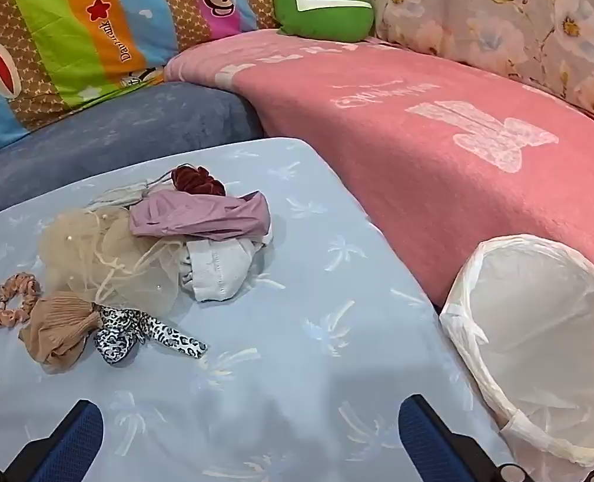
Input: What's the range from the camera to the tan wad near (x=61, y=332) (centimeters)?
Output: I'd estimate 24.0 centimeters.
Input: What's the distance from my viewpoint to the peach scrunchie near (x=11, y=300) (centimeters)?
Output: Its depth is about 31.2 centimeters.
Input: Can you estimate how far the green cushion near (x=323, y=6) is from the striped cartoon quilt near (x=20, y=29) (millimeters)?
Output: Around 943 millimeters.
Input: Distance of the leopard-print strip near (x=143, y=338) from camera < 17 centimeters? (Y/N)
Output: N
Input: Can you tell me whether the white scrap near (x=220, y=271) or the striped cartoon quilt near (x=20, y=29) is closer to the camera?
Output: It's the white scrap.
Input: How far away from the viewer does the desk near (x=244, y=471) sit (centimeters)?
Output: Looks like 19.5 centimeters.
